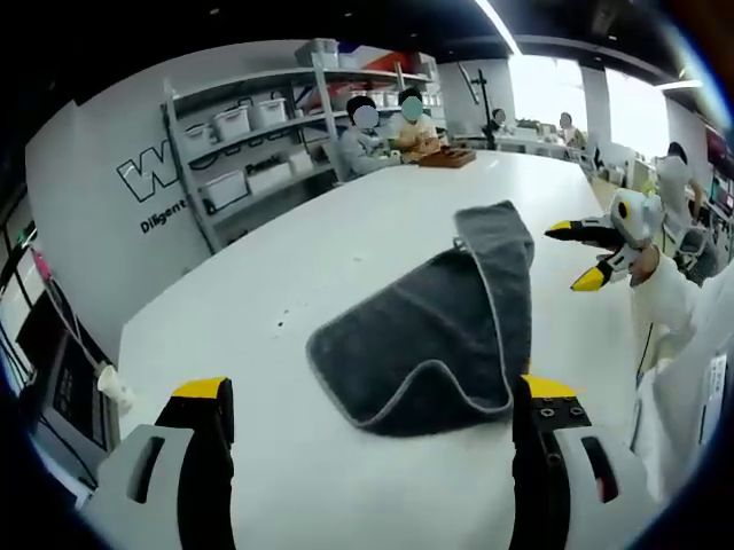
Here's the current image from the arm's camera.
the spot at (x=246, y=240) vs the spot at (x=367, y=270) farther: The spot at (x=246, y=240).
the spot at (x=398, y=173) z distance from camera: 1207 mm.
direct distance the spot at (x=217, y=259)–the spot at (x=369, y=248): 580 mm.
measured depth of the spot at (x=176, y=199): 1698 mm.
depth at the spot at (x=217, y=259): 756 mm.
